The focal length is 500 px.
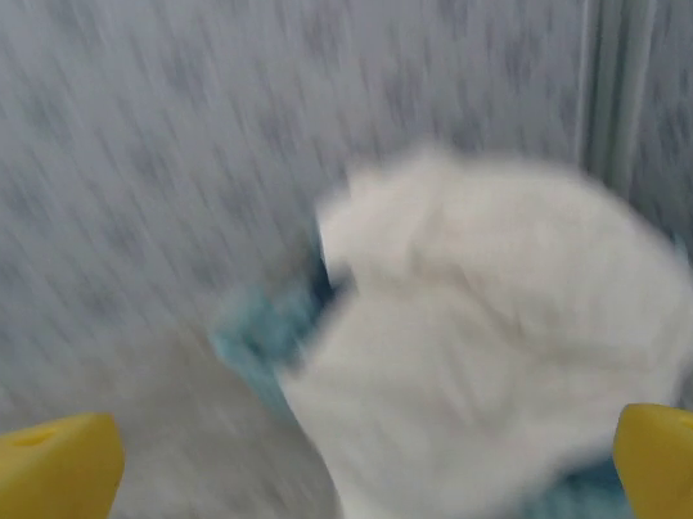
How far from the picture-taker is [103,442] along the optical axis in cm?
9.2

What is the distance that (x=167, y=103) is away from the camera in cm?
41.8

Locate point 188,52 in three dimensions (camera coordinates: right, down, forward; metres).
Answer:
(-0.126, -0.165, 0.397)

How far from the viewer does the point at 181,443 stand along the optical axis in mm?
411

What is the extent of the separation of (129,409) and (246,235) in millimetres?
190

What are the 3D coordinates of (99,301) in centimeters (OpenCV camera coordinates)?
(-25.5, 4.3, 52.7)

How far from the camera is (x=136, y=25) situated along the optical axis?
378 millimetres

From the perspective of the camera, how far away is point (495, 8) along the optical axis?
41.7cm

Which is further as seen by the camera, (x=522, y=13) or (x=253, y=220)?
(x=253, y=220)

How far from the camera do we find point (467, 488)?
26.0 centimetres

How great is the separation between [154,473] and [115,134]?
0.911 feet

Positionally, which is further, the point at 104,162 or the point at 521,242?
the point at 104,162

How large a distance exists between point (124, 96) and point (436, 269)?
28.8cm

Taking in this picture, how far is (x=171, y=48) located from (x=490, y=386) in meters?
0.34

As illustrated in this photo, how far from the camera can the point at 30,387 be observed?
0.50 metres

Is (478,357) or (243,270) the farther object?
(243,270)

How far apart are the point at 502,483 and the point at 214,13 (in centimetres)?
37.7

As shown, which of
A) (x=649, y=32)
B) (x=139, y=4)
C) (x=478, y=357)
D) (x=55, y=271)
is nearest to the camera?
(x=478, y=357)

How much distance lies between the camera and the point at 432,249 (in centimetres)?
33.2

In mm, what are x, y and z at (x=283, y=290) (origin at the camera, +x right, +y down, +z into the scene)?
(-52, 26, 421)

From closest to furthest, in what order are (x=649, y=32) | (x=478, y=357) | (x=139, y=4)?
(x=478, y=357) → (x=139, y=4) → (x=649, y=32)

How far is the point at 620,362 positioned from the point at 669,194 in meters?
0.26

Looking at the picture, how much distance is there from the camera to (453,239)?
1.088ft
